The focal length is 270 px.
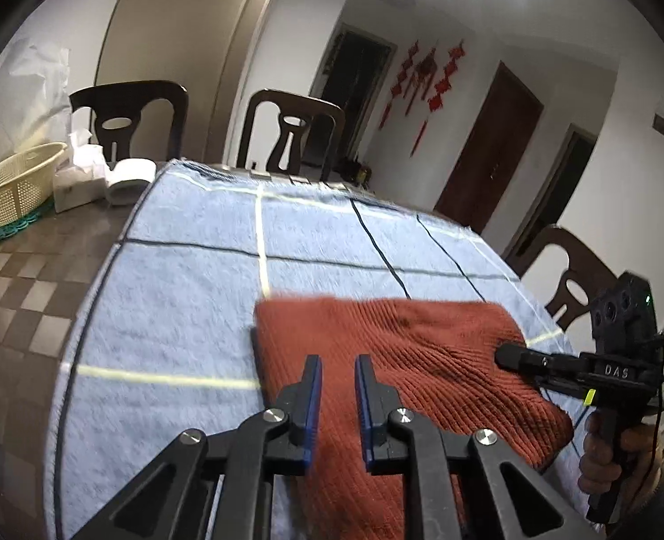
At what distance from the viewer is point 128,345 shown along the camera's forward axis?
155mm

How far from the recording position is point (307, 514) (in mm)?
102

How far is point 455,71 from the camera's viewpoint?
6.273 ft

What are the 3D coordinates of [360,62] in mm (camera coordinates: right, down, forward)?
(349, -2731, 2824)

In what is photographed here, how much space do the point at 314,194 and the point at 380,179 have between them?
2.821 meters

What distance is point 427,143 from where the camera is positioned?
2.381 meters

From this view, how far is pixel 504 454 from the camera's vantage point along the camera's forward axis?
0.168 feet

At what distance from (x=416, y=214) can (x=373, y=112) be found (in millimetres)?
3269

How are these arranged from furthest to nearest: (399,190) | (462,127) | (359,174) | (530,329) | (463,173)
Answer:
(359,174) > (399,190) > (463,173) > (462,127) > (530,329)

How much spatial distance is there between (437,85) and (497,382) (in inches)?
115.74

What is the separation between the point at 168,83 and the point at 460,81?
98.18 inches

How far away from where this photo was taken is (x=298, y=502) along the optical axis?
11.5cm

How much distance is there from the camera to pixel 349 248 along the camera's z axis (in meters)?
0.366

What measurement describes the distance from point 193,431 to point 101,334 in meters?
0.158

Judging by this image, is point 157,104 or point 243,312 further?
point 157,104

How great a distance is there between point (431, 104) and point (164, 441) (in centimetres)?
299.7

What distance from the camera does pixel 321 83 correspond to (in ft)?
9.124

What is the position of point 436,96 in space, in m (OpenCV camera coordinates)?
(1.018, -1.756, 2.191)

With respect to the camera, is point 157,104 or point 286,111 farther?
point 286,111

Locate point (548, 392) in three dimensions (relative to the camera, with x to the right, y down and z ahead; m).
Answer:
(0.278, 0.150, 0.241)

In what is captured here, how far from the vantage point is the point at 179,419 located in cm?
13.2

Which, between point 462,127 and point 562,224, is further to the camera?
point 462,127

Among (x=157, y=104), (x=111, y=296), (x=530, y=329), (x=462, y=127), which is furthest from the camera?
(x=462, y=127)
